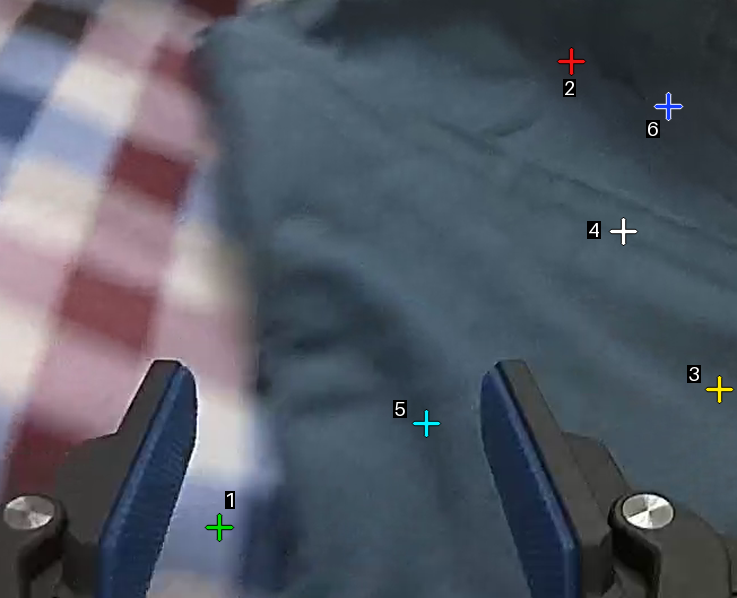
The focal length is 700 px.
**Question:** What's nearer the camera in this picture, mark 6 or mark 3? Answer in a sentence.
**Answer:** Mark 3 is closest.

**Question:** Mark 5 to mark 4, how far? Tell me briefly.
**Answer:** About 134 millimeters apart.

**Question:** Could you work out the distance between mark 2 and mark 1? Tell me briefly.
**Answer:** Approximately 245 millimeters.

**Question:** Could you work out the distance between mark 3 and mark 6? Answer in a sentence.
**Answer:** I'd say 139 millimeters.

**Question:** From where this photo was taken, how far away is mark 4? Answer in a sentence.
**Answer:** I'd estimate 253 millimeters.

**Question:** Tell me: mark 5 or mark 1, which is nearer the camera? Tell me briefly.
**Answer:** mark 1

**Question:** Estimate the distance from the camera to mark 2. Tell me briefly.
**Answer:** Close to 287 millimeters.

